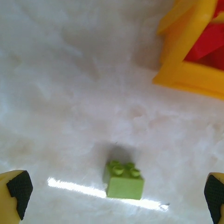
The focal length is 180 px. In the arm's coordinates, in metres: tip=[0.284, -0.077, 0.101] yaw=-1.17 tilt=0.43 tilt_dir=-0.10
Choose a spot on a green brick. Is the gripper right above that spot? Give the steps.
Green brick: at (124, 181)
Spot straight below the gripper: (97, 140)
Error right in the picture ≈ 0.019 m
Error up in the picture ≈ -0.029 m
Picture right, in the arm's axes = (cos(yaw), sin(yaw)) = (cos(-1.17), sin(-1.17)) = (0.390, -0.921)
Picture up, in the arm's axes = (-sin(yaw), cos(yaw)) = (0.921, 0.390)
Move = error right * picture right + error up * picture up = 0.019 * (0.390, -0.921) + (-0.029) * (0.921, 0.390) = (-0.019, -0.029) m
New position = tip + move = (0.284, -0.077) + (-0.019, -0.029) = (0.265, -0.106) m
Distance to move = sqrt((-0.019)^2 + (-0.029)^2) = 0.035 m
Lined up (within 0.02 m)? 0.035 >= 0.02, so no
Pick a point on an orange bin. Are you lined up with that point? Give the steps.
Orange bin: at (203, 82)
Spot straight below the gripper: (97, 140)
Error right in the picture ≈ 0.085 m
Error up in the picture ≈ 0.056 m
Picture right, in the arm's axes = (cos(yaw), sin(yaw)) = (cos(-1.17), sin(-1.17)) = (0.390, -0.921)
Picture up, in the arm's axes = (-sin(yaw), cos(yaw)) = (0.921, 0.390)
Move = error right * picture right + error up * picture up = 0.085 * (0.390, -0.921) + 0.056 * (0.921, 0.390) = (0.085, -0.056) m
New position = tip + move = (0.284, -0.077) + (0.085, -0.056) = (0.369, -0.133) m
Distance to move = sqrt(0.085^2 + (-0.056)^2) = 0.102 m
Lined up (within 0.02 m)? 0.102 >= 0.02, so no
